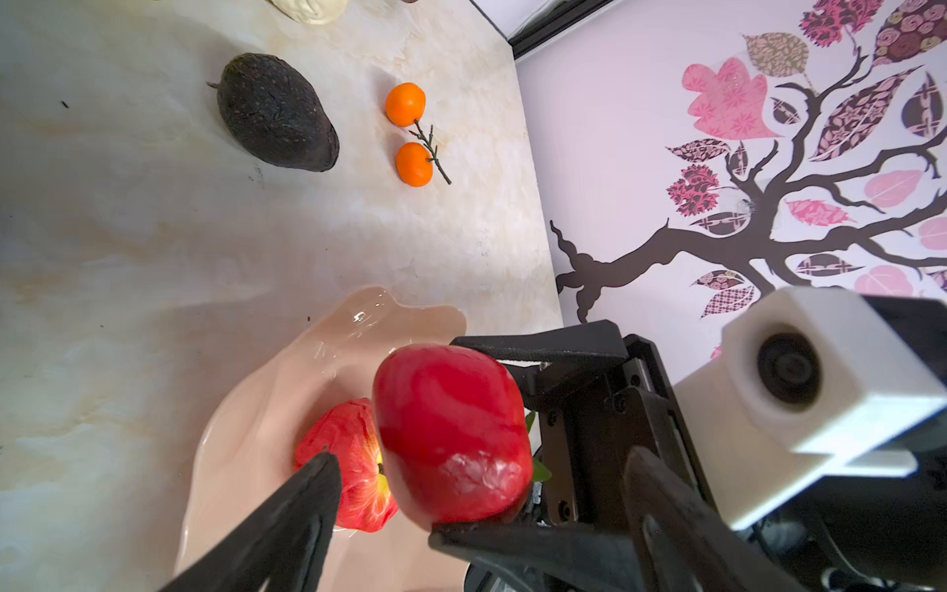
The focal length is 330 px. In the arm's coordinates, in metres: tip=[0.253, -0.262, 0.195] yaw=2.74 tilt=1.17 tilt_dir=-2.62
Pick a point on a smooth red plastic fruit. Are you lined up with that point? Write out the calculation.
Smooth red plastic fruit: at (451, 435)
Spot straight below the gripper: (476, 473)
Error right in the image ~ -0.006 m
Error up in the image ~ 0.009 m
Image right, in the arm's axes = (cos(yaw), sin(yaw)) = (cos(2.74), sin(2.74)) = (-0.920, 0.391)
Image up, in the arm's axes = (-sin(yaw), cos(yaw)) = (-0.391, -0.920)
Move = error right * image right + error up * image up = -0.006 * (-0.920, 0.391) + 0.009 * (-0.391, -0.920) = (0.002, -0.011) m
New position = tip + move = (0.253, -0.262) + (0.002, -0.011) = (0.255, -0.273) m
Length of the move = sqrt(0.002**2 + (-0.011)**2) = 0.011 m
Lined up (within 0.02 m)? 0.011 < 0.02, so yes
